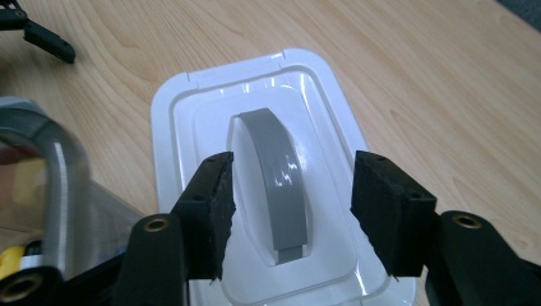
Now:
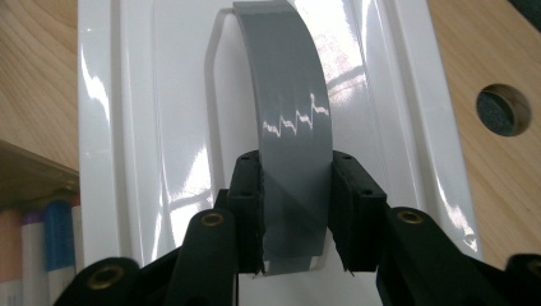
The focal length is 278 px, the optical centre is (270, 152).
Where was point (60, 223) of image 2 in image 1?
hidden
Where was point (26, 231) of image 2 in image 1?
hidden
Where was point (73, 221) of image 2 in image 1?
hidden
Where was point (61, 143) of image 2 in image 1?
[130, 187]
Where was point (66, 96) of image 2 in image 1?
[137, 142]
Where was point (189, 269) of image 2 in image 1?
on the gripper
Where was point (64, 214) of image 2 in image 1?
hidden
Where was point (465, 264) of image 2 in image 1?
on the gripper
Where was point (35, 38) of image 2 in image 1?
[113, 90]
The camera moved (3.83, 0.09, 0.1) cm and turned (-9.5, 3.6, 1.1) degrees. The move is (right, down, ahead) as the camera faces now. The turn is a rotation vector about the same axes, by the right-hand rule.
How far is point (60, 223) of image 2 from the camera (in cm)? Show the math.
In image 1: hidden, so can't triangulate
Depth by eye ≈ 19.1 cm
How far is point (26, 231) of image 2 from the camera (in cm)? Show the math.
In image 1: hidden, so can't triangulate
Depth by eye ≈ 18.9 cm
